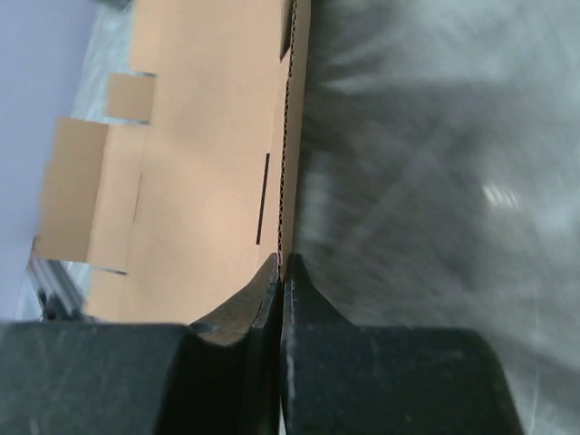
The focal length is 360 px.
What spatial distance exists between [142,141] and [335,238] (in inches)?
11.34

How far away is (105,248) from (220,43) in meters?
0.275

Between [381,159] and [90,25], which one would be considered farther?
[90,25]

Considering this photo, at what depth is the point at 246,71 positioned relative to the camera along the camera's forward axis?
30.3 cm

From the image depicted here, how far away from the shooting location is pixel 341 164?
24.1cm

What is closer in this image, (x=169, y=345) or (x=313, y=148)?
(x=169, y=345)

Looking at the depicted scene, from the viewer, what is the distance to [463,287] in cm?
18.2

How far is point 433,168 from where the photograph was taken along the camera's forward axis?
0.199 metres

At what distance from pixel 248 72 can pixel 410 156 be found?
0.544 ft

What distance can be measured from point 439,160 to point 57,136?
0.436 meters

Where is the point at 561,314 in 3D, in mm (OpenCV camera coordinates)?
(116, 44, 155)

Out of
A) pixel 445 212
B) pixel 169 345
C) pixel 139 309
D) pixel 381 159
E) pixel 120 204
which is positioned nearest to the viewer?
pixel 169 345

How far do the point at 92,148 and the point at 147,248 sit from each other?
0.512 ft

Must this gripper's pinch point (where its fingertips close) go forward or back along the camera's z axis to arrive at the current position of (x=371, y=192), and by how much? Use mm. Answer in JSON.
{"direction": "forward", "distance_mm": 74}

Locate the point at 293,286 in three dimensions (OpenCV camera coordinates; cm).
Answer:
(-0.1, 2.0, 10.1)

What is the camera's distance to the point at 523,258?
0.166m

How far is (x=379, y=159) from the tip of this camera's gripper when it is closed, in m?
0.107

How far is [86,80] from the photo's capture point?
623mm

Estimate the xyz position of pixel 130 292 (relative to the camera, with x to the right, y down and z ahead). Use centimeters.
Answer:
(-18.8, 8.7, 40.3)

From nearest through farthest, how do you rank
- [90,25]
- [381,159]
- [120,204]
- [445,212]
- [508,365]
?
[508,365] → [445,212] → [381,159] → [120,204] → [90,25]

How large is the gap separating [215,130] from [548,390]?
293mm

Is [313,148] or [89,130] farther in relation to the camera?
[89,130]

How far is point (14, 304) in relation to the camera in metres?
0.732

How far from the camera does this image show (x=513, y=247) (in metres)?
0.169

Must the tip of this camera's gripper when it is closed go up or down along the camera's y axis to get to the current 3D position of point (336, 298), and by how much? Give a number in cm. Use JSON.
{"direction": "down", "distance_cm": 3.5}

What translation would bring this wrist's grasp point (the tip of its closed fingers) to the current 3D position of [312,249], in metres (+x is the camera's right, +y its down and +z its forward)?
(0.016, 0.005, 0.100)

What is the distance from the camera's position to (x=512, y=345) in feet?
0.541
